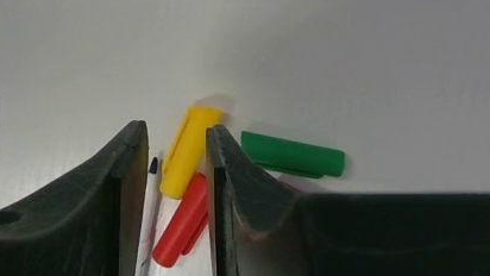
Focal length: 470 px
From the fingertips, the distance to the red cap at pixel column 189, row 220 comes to 62 millimeters.
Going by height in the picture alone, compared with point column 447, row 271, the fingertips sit higher.
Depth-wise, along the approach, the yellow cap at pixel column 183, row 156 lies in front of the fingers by 15 millimeters.
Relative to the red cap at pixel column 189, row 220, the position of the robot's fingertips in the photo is higher.
